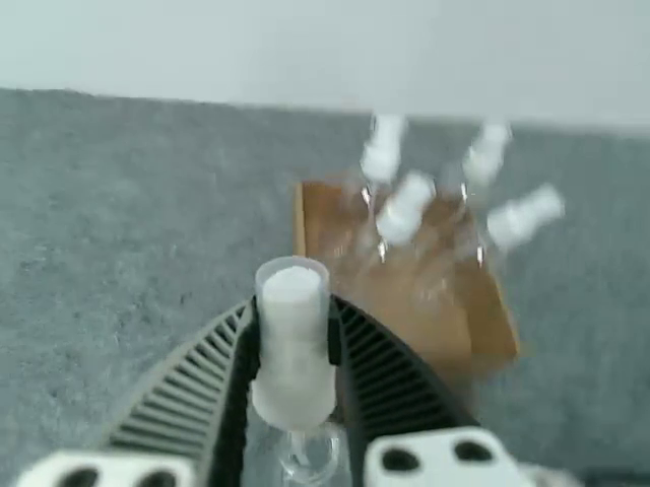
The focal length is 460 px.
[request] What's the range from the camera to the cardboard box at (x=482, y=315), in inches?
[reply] Somewhere near 16.1 in.
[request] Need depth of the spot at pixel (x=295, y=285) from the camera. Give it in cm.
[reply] About 12.6 cm from the camera.
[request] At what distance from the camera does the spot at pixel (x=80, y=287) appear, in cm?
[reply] Around 36.7 cm.
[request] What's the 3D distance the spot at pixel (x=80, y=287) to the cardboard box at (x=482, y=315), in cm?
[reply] Somewhere around 33.9 cm.
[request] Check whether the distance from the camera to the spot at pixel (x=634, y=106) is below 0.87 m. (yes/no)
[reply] yes
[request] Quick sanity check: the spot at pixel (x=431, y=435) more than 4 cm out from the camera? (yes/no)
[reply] yes
